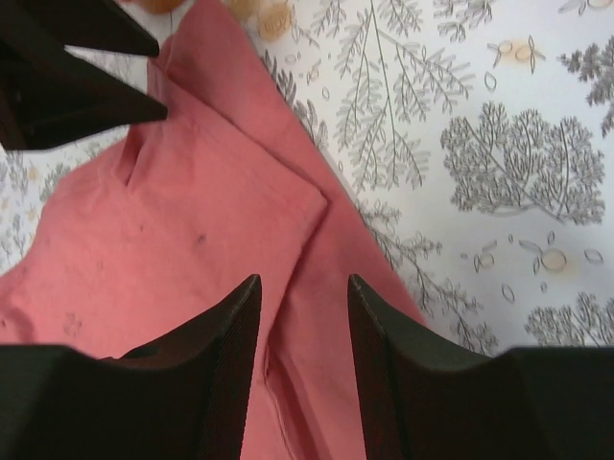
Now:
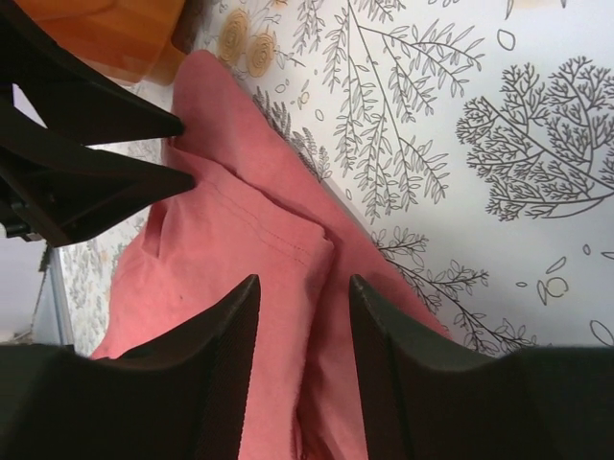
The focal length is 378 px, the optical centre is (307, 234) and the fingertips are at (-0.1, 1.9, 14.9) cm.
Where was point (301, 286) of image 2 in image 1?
[288, 234]
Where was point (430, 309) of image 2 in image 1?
[393, 266]
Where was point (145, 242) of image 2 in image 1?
[118, 167]
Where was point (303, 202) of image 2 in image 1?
[301, 165]
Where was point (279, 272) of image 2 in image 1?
[267, 219]
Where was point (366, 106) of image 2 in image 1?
[371, 98]
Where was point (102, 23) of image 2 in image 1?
out of view
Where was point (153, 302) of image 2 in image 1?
[102, 228]
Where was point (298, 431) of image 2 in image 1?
[268, 352]
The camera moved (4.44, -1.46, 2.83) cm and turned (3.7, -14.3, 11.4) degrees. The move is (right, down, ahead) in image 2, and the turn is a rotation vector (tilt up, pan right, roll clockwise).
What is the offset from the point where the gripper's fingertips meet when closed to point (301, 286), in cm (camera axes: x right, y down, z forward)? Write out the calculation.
Match in image 1: (288, 234)
Lens distortion: small
Without the rotation = (288, 234) rotated by (-3.7, 14.3, -11.4) degrees = (386, 253)
Parallax in x = 386 - 301 = 85 px
Pixels from centre = 386 - 307 = 79 px
Depth = (focal length * move right - pixels from centre * move ahead) / parallax = (378 * 4.44 - 79 * 2.83) / 85 = (1678.32 - 223.57) / 85 = 1454.75 / 85 = 17.1 cm
Right of the camera = (x - centre x) * depth / focal length = (301 - 307) * 17.1 / 378 = -0.3 cm
Down from the camera = (y - centre y) * depth / focal length = (286 - 234) * 17.1 / 378 = 2.4 cm
From the fingertips = (right, down, depth) - fingertips = (-0.3, 2.4, 17.1) - (-0.1, 1.9, 14.9) = (-0.2, 0.5, 2.2) cm
Between the fingers? no
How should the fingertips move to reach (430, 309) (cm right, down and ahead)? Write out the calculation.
Match in image 1: (393, 266)
Lens distortion: small
Without the rotation = (393, 266) rotated by (-3.7, 14.3, -11.4) degrees = (509, 265)
Parallax in x = 509 - 430 = 79 px
Pixels from centre = 509 - 307 = 202 px
Depth = (focal length * move right - pixels from centre * move ahead) / parallax = (378 * 4.44 - 202 * 2.83) / 79 = (1678.32 - 571.66) / 79 = 1106.66 / 79 = 14.0 cm
Right of the camera = (x - centre x) * depth / focal length = (430 - 307) * 14.0 / 378 = 4.6 cm
Down from the camera = (y - centre y) * depth / focal length = (309 - 234) * 14.0 / 378 = 2.8 cm
From the fingertips = (right, down, depth) - fingertips = (4.6, 2.8, 14.0) - (-0.1, 1.9, 14.9) = (4.7, 0.9, -0.9) cm
Between the fingers? maybe
